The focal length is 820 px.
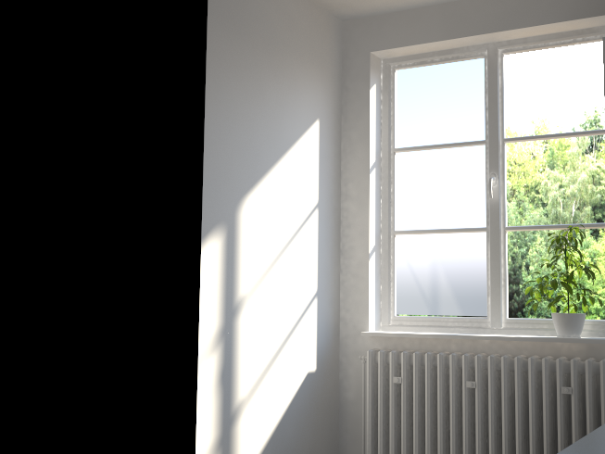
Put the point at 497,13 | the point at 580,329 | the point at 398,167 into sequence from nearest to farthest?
the point at 580,329 → the point at 497,13 → the point at 398,167

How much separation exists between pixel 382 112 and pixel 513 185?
25.4 ft

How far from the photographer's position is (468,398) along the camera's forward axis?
395cm

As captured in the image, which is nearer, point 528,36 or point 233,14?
point 233,14

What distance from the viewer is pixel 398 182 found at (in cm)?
459

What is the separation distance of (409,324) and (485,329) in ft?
1.41

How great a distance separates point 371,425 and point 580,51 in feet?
31.0

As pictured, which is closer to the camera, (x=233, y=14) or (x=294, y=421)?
(x=233, y=14)

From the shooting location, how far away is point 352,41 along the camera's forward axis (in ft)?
15.1

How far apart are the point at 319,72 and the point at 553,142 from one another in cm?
841

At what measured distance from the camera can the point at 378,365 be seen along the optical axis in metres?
4.19

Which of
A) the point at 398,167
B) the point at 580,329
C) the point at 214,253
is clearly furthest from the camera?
the point at 398,167

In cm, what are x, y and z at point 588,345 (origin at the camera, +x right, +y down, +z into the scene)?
(133, 55, 383)

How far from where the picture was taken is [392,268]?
4.55 meters

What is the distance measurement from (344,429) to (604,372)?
1428 millimetres

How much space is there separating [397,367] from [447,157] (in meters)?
1.16

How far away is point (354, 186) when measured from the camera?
178 inches

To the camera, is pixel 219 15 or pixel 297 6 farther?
pixel 297 6

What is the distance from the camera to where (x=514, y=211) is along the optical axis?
39.0ft

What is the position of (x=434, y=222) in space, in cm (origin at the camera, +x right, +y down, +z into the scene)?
(72, -2, 447)

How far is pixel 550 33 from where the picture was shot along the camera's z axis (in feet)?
13.8

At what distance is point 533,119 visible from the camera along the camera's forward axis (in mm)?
12010

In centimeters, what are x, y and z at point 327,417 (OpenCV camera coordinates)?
(13, 100, 433)
